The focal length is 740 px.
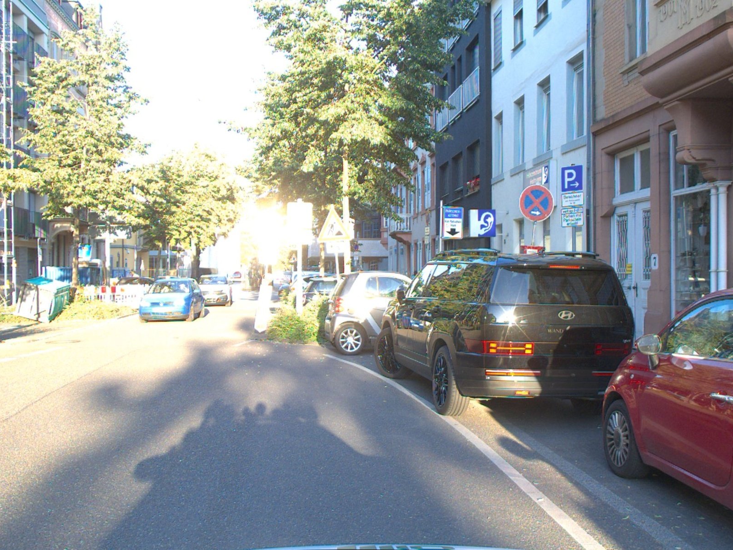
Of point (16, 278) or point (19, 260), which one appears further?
point (19, 260)

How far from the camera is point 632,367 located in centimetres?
581

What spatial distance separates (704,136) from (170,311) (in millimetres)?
17580

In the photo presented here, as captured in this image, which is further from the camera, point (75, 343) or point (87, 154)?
point (87, 154)

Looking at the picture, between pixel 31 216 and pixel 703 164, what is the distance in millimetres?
35807

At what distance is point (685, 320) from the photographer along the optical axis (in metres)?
5.21

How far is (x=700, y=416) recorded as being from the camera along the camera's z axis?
4.67m

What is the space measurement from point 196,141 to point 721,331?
233 ft

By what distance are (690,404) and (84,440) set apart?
5041 mm

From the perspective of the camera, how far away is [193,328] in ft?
69.5

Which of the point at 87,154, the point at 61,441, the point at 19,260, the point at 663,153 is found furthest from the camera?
the point at 19,260

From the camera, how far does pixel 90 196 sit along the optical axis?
26.8 m

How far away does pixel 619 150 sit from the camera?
609 inches

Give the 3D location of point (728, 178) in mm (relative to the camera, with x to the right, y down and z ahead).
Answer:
(5352, -1369, 11019)

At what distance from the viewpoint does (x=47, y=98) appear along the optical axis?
26873 mm

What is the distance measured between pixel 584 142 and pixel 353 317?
7.01 meters

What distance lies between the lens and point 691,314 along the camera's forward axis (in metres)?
5.21

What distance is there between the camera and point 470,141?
1054 inches

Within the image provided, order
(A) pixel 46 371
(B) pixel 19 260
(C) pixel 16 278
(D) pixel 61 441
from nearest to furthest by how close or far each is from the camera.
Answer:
(D) pixel 61 441 < (A) pixel 46 371 < (C) pixel 16 278 < (B) pixel 19 260

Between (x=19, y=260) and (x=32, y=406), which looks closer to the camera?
(x=32, y=406)

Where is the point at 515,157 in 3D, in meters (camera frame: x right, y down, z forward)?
(4.48, -3.36, 22.35)

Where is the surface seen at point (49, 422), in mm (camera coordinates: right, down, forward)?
(-3216, 1422, 7460)

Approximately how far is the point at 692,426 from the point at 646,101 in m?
10.3
